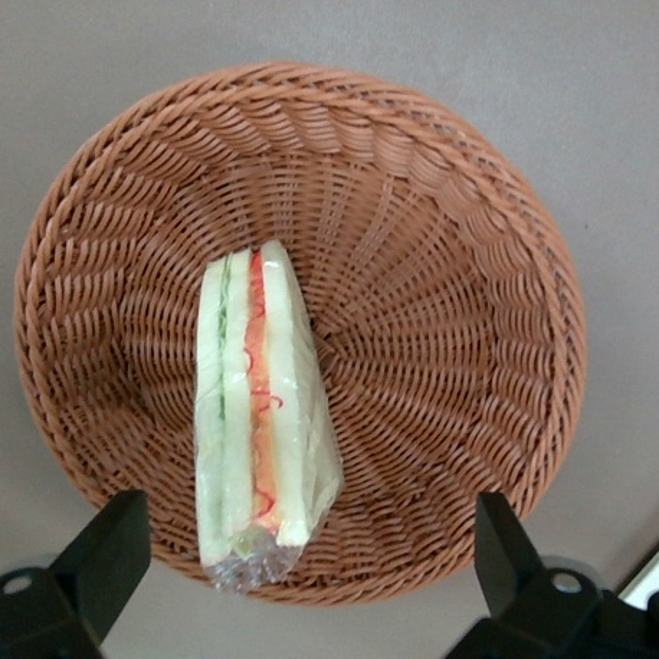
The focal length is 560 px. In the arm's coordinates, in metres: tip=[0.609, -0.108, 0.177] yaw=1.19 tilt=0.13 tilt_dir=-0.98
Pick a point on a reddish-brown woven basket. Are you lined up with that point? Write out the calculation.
Reddish-brown woven basket: at (432, 262)
Where the gripper would land: (355, 336)
Gap right in the picture ≈ 0.042 m
Gap up in the picture ≈ 0.043 m
Picture right, in the arm's axes = (cos(yaw), sin(yaw)) = (cos(1.19), sin(1.19)) = (0.372, 0.928)
Picture up, in the arm's axes = (-sin(yaw), cos(yaw)) = (-0.928, 0.372)
Move = gap right × picture right + gap up × picture up = 0.042 × (0.372, 0.928) + 0.043 × (-0.928, 0.372) = (-0.024, 0.055) m
Target = tip + move = (0.609, -0.108) + (-0.024, 0.055) = (0.585, -0.053) m
Length of the move = √((-0.024)² + 0.055²) = 0.060 m
Lined up (within 0.02 m)? 0.060 ≥ 0.02, so no
